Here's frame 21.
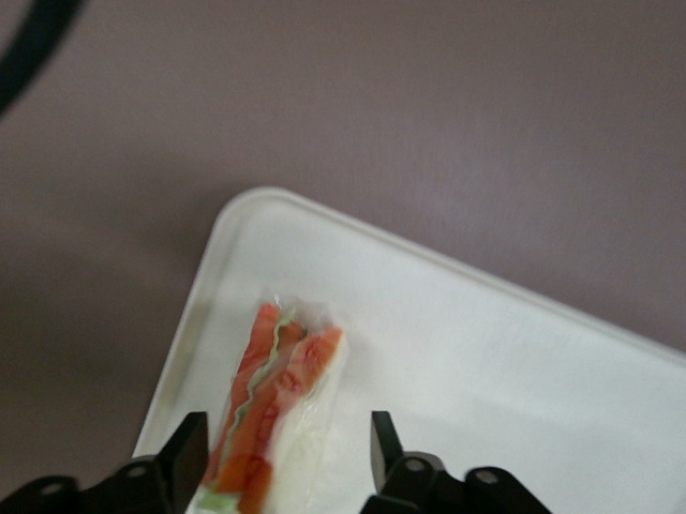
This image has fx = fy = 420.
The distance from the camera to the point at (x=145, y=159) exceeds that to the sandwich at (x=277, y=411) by 60mm.
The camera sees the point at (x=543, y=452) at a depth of 276mm.
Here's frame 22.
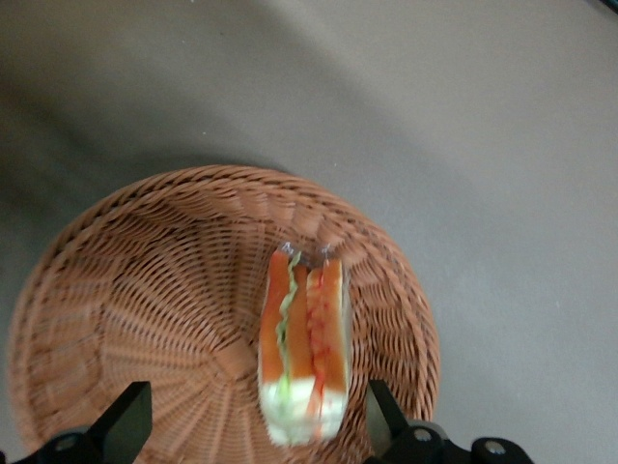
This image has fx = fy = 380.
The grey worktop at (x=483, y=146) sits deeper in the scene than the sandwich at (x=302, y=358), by 74mm.
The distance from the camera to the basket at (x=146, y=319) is 277mm.
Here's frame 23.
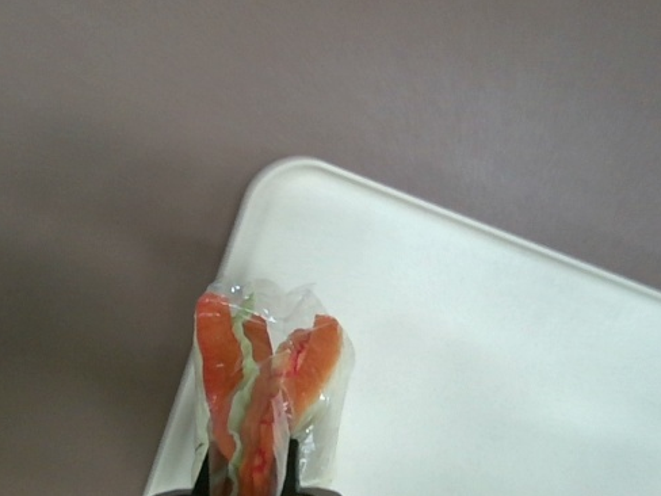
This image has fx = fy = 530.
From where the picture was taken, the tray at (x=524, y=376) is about 325mm away.
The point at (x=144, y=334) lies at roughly 323mm from the camera.
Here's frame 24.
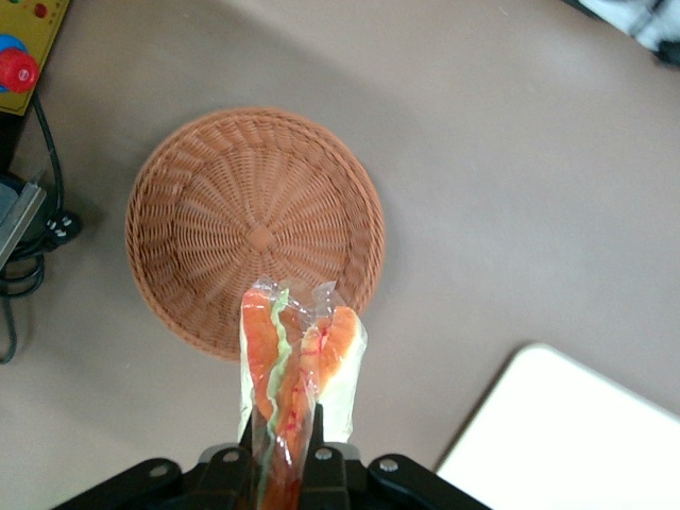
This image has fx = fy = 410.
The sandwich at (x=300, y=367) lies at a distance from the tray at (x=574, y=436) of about 559mm.
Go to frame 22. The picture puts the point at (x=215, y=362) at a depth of 282mm.
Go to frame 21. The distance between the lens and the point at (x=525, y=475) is 278mm.
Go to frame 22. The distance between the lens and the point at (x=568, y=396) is 321mm.
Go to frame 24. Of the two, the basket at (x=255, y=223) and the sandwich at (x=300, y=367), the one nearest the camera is the sandwich.
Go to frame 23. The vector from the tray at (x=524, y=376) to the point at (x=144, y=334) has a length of 238mm.
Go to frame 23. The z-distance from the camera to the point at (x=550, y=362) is 324mm.
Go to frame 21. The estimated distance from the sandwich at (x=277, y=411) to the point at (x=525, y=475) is 193mm.
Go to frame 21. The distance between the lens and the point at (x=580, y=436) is 275mm.
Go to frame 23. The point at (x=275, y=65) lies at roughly 299mm from the camera.
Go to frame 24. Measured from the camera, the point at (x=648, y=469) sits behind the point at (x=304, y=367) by 412mm.
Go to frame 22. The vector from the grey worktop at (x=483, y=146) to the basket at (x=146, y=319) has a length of 288mm.
